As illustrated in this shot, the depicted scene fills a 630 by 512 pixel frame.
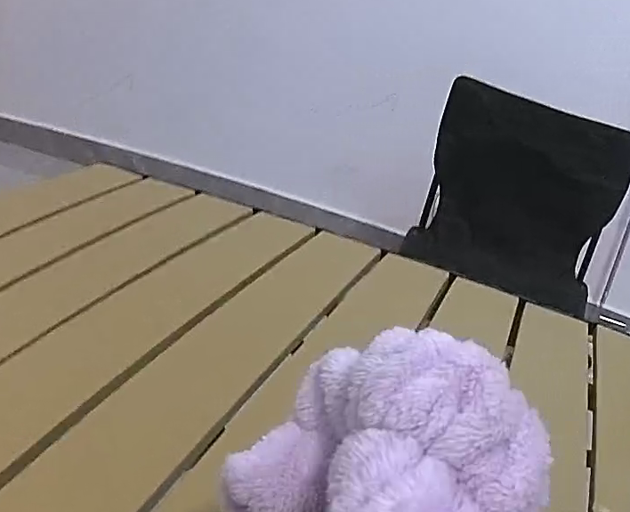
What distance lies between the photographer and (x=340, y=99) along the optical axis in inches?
68.48

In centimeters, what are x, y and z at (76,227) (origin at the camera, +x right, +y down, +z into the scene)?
(-18.2, -2.6, 48.3)

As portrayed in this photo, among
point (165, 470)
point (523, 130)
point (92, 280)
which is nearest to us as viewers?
point (165, 470)

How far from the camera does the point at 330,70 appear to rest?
1.728m

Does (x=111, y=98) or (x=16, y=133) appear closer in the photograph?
(x=111, y=98)

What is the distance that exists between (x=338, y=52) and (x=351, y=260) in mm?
1306

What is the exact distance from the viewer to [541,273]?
1.183m

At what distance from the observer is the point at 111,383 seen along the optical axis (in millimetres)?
318

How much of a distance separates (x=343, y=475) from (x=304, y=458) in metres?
0.026

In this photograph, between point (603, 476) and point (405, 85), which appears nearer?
point (603, 476)

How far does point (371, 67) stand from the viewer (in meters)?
1.685

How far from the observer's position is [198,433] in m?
0.296

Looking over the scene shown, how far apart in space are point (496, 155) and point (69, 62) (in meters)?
1.500

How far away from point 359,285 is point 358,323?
57mm

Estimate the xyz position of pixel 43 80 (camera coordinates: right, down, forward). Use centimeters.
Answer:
(-93.6, -61.4, 208.7)

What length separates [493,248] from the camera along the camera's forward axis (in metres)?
1.207

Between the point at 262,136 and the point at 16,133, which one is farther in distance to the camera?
the point at 16,133

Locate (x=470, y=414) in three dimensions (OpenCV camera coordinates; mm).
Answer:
(31, 32, 128)

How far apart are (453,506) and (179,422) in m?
0.203

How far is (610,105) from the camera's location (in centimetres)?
149.0

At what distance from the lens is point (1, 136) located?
7.301 feet

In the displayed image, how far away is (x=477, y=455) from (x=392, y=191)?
5.445 feet

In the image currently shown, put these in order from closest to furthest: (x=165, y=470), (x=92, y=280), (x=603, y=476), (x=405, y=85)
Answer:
(x=165, y=470) < (x=603, y=476) < (x=92, y=280) < (x=405, y=85)
